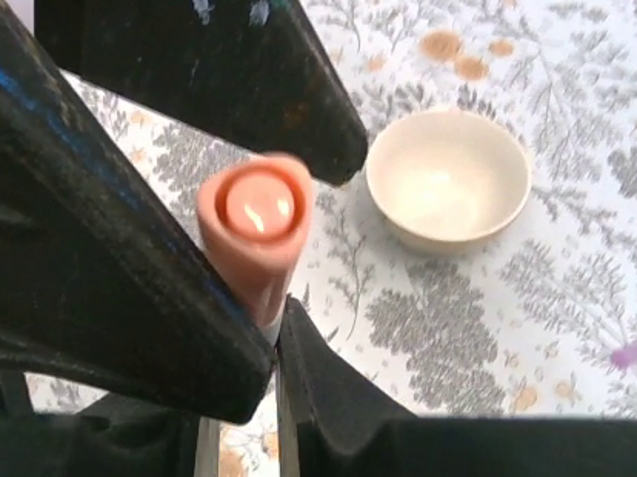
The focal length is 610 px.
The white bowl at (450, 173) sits 37.5 centimetres from the gripper's fingertips.
